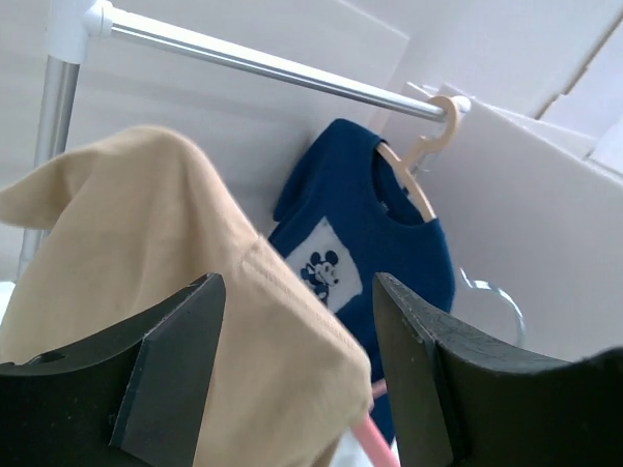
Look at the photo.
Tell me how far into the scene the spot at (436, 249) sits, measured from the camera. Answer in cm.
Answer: 53.9 cm.
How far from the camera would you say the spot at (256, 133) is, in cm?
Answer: 73.0 cm.
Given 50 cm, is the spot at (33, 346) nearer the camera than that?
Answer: Yep.
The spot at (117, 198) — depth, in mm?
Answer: 197 mm.
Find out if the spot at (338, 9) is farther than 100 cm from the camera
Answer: Nope.
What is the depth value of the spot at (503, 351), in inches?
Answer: 3.0 in.
